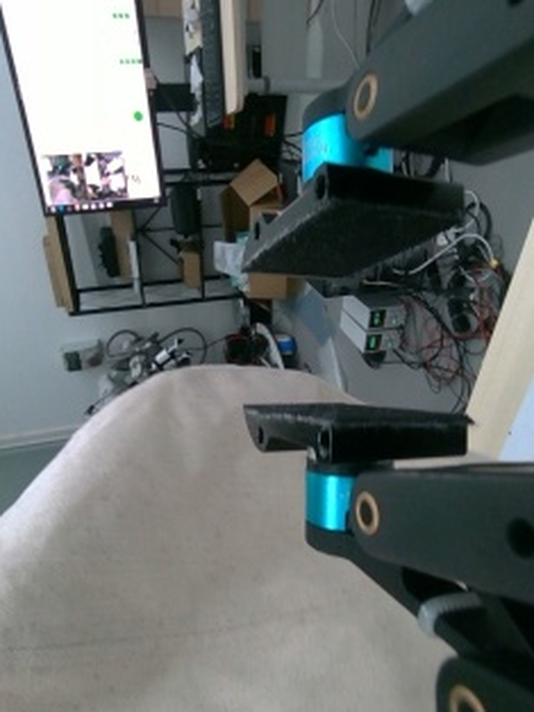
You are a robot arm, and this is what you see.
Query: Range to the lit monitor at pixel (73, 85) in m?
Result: 1.4 m
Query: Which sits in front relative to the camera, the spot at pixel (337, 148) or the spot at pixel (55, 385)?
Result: the spot at pixel (337, 148)
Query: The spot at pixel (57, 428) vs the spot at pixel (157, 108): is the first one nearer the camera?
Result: no
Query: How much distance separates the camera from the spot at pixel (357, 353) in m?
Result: 2.2 m
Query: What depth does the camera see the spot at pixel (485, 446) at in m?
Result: 0.5 m
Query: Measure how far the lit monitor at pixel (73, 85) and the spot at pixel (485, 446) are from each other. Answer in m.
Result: 1.4 m
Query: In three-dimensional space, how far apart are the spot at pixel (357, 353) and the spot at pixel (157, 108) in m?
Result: 1.2 m
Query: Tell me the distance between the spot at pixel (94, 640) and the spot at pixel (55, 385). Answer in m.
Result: 3.6 m
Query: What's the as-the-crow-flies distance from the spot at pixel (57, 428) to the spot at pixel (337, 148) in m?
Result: 3.9 m
